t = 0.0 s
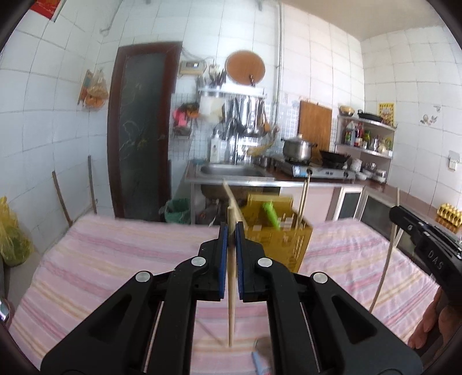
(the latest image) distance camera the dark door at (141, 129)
1.41 meters.
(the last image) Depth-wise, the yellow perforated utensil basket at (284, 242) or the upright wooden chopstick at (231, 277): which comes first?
The upright wooden chopstick.
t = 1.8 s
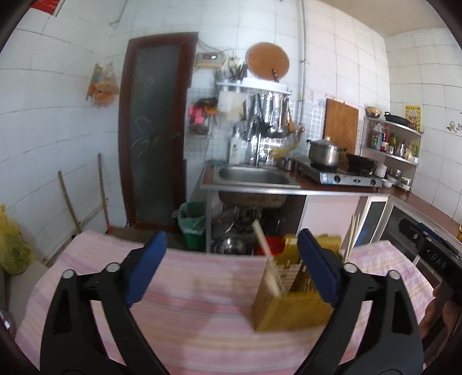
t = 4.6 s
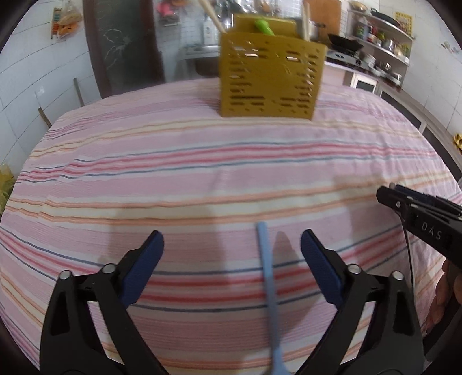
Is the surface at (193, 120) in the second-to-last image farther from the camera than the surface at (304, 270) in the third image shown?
Yes.
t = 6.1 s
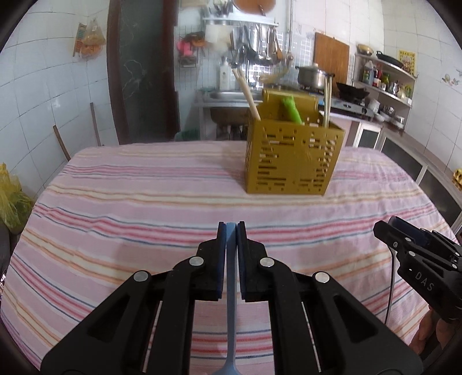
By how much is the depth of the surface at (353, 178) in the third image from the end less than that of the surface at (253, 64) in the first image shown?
0.31 meters.
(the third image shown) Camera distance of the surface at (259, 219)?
0.15 meters.
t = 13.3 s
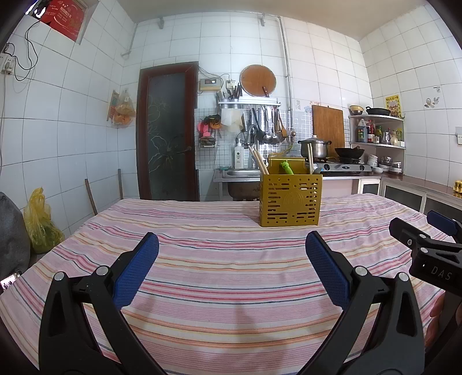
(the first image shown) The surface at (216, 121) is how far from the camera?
1.42 meters.
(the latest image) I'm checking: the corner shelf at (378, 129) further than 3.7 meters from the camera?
No.
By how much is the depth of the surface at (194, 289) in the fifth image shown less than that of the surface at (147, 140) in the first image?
1.24 meters.
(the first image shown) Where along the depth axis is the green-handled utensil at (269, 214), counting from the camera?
0.36 meters.
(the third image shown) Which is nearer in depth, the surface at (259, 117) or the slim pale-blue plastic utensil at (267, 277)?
The slim pale-blue plastic utensil at (267, 277).
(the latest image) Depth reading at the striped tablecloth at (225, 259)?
0.28 meters.
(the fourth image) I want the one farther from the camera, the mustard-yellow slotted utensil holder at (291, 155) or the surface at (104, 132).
The surface at (104, 132).
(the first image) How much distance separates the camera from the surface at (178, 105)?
1.39 meters.
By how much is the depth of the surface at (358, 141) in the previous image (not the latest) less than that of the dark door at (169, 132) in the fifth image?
0.52 meters.
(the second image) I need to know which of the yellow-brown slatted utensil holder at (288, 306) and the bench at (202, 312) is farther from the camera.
The bench.
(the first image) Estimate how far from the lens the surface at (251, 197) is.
0.37 meters.
